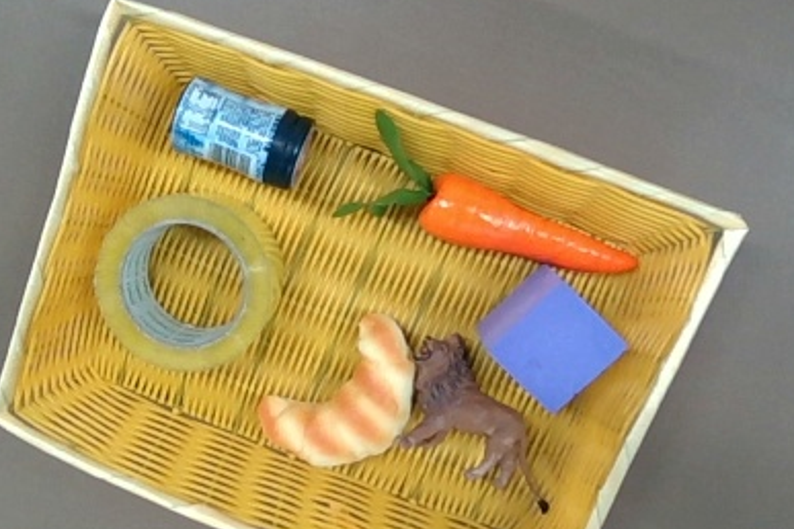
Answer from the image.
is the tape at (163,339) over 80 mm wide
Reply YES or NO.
YES
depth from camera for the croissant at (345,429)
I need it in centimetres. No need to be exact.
51 cm
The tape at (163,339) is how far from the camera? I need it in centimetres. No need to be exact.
50 cm
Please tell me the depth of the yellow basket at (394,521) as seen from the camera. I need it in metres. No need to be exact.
0.54 m
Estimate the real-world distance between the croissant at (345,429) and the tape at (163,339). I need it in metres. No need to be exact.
0.13 m
